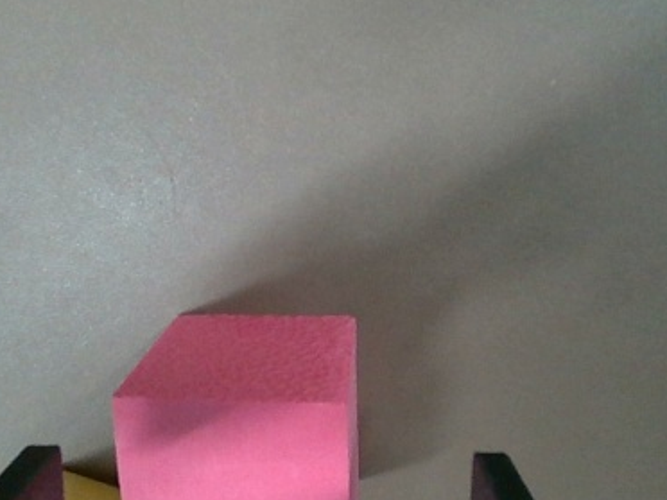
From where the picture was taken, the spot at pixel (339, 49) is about 209 millimetres away.
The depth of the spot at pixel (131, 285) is 229 millimetres.
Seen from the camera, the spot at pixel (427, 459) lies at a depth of 240 millimetres.
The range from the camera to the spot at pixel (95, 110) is 216 millimetres.
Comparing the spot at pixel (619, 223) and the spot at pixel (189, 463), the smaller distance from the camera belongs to the spot at pixel (189, 463).
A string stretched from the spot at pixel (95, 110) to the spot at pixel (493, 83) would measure 124 millimetres.
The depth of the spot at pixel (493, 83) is 210 millimetres.
